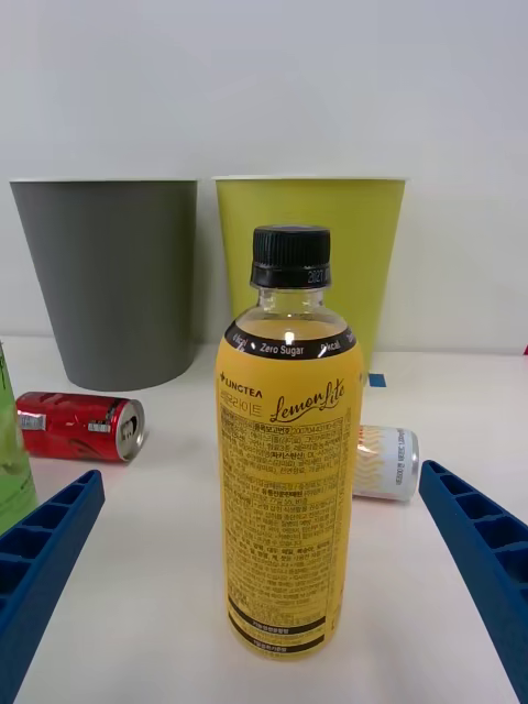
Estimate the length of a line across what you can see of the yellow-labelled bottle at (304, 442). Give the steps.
Actual span: about 5.7 cm
Edge pixels: (219, 442), (355, 442)
Apparent span = 355 - 219 = 136 px
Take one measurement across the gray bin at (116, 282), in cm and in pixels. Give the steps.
Actual span: about 16.4 cm
Edge pixels: (41, 286), (191, 286)
Apparent span = 191 - 41 = 150 px
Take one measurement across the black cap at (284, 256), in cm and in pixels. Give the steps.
Actual span: about 2.9 cm
Edge pixels: (253, 256), (329, 256)
Apparent span = 329 - 253 = 76 px
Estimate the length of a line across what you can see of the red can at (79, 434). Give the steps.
Actual span: about 5.4 cm
Edge pixels: (78, 458), (81, 394)
Apparent span = sqrt((81 - 78)^2 + (458 - 394)^2) = 64 px
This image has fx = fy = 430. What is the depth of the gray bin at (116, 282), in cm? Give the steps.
Depth = focal length * actual span / apparent span = 430 * 16.4 / 150 = 47.0 cm
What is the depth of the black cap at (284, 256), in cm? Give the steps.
Depth = focal length * actual span / apparent span = 430 * 2.9 / 76 = 16.4 cm
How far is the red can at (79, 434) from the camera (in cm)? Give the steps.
Depth = focal length * actual span / apparent span = 430 * 5.4 / 64 = 36.3 cm
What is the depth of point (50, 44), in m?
0.494
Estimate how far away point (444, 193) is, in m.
0.526
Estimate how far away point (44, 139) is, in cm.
53.4
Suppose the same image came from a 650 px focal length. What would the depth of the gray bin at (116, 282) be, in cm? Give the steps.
Depth = focal length * actual span / apparent span = 650 * 16.4 / 150 = 71.1 cm
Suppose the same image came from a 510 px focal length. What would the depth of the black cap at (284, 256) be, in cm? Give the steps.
Depth = focal length * actual span / apparent span = 510 * 2.9 / 76 = 19.5 cm
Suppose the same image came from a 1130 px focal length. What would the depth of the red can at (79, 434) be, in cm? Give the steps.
Depth = focal length * actual span / apparent span = 1130 * 5.4 / 64 = 95.3 cm
